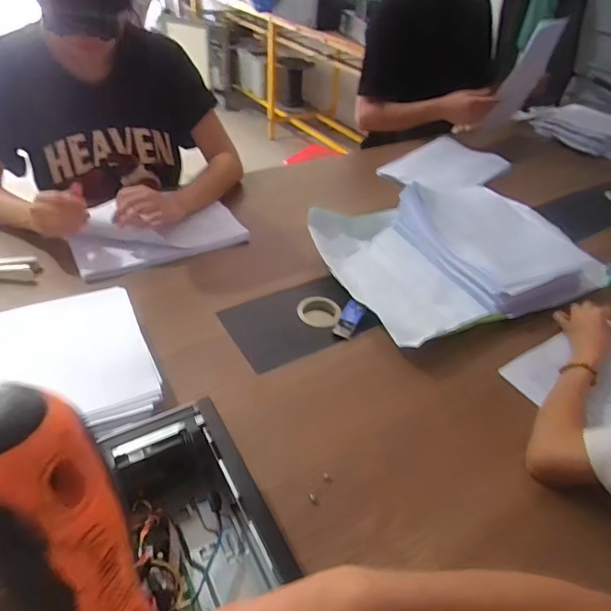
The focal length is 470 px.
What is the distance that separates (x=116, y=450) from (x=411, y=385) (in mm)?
365

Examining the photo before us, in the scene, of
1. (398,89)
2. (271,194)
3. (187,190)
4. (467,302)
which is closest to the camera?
(467,302)

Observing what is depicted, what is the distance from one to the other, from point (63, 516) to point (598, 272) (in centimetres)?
101.6

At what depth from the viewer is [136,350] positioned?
1.985 ft

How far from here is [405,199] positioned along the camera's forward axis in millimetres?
948

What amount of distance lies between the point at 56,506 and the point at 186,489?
0.448 m

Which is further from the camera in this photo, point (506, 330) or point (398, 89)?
point (398, 89)

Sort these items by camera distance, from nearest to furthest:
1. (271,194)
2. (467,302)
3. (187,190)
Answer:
(467,302)
(187,190)
(271,194)

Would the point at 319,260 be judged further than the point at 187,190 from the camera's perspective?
No

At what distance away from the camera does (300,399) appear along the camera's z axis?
61.5 cm

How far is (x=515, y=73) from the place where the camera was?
139.5 cm

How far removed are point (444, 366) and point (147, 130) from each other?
796 millimetres

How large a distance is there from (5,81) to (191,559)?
940 millimetres

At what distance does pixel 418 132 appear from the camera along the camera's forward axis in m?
1.616

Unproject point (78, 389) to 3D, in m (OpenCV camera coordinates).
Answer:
(-0.269, 0.100, 0.564)

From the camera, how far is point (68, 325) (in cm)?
62.1

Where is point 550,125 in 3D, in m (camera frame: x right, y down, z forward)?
(0.850, -0.623, 1.605)

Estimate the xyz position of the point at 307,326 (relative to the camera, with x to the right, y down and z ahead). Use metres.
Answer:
(0.003, 0.034, 0.739)

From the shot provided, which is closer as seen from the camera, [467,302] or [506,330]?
[506,330]

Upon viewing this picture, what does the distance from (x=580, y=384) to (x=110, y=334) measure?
64.5 cm

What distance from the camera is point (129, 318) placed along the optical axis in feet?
2.102

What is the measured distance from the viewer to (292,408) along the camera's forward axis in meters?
0.603

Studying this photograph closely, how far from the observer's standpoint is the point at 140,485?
19.62 inches
